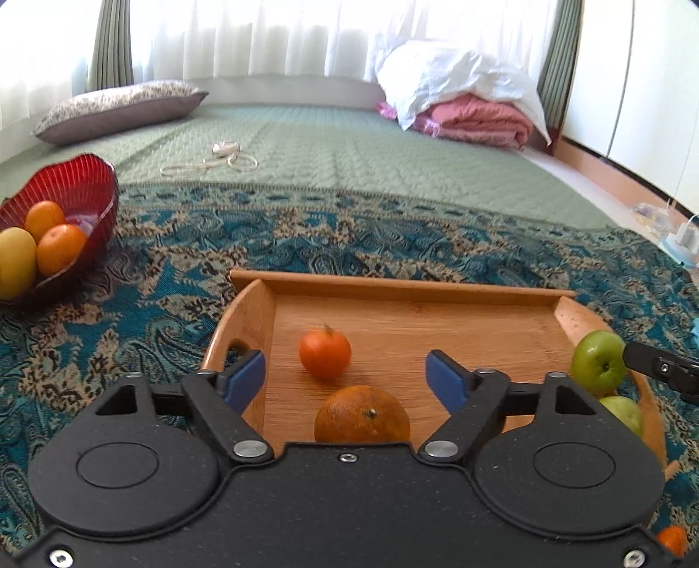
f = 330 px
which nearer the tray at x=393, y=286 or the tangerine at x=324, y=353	tangerine
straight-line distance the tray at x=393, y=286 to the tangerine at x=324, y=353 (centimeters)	10.9
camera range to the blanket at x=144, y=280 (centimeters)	27.9
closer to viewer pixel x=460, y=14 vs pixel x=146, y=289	pixel x=146, y=289
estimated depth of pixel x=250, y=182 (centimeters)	49.6
